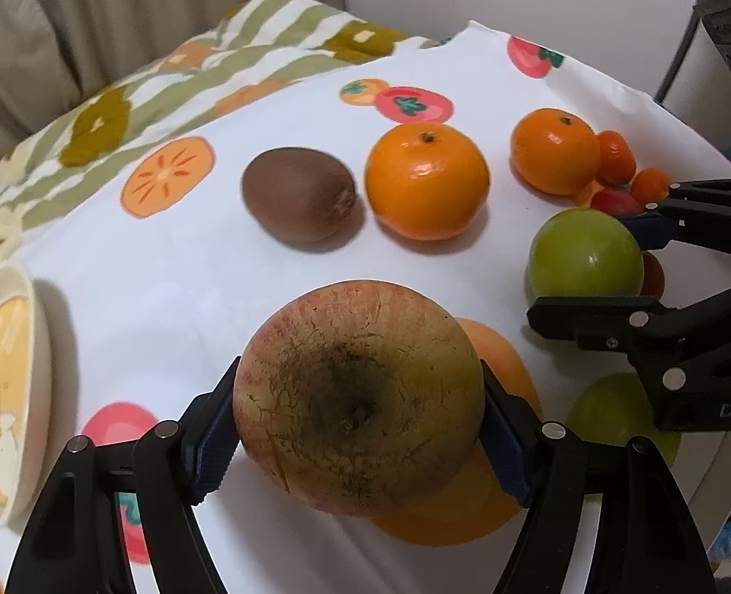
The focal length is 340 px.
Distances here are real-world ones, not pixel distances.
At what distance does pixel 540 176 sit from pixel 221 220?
184 millimetres

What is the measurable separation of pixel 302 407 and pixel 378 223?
0.388 ft

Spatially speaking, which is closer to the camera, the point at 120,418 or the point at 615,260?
the point at 615,260

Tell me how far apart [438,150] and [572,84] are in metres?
0.203

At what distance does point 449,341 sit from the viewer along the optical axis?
83 millimetres

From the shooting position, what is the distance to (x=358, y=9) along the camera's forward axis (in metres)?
0.918

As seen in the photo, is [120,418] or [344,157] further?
[344,157]

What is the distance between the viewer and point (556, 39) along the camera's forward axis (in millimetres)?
485

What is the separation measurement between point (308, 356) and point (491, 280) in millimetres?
109

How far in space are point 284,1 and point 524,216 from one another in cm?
96.5

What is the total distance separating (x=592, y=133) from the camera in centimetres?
14.9

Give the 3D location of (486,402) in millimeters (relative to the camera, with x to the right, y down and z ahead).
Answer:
(35, 31, 90)

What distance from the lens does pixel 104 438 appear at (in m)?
0.121

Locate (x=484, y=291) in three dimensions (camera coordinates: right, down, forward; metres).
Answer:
(0.056, -0.002, 0.151)

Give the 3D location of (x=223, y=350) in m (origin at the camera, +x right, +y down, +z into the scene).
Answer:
(-0.065, 0.025, 0.143)

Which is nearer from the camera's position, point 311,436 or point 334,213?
point 311,436

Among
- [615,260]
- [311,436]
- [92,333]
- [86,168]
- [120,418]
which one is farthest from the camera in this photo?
[86,168]

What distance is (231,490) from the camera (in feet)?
0.376

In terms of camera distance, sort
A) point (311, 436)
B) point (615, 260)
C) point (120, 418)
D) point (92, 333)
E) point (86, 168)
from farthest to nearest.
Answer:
1. point (86, 168)
2. point (92, 333)
3. point (120, 418)
4. point (615, 260)
5. point (311, 436)

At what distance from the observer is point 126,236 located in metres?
0.178

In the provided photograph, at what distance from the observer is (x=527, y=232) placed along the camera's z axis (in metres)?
0.165

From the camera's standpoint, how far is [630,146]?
181 mm

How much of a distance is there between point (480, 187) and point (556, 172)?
59 millimetres
